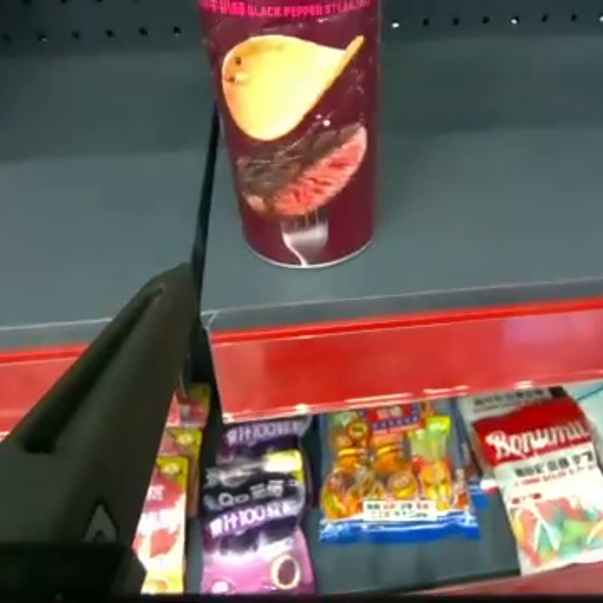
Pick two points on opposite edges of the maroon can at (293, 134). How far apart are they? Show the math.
Actual size ≈ 6.0 cm
Endpoints: (225, 134), (377, 134)
Size in pixels = 377 − 225 = 152 px
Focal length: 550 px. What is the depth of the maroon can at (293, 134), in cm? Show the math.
Depth = focal length × actual size ÷ size in pixels = 550 × 6.0 ÷ 152 = 21.7 cm
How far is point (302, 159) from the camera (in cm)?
21.2
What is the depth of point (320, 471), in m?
0.60
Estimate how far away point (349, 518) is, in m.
0.56
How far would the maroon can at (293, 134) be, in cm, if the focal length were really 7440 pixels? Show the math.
Depth = focal length × actual size ÷ size in pixels = 7440 × 6.0 ÷ 152 = 293.7 cm
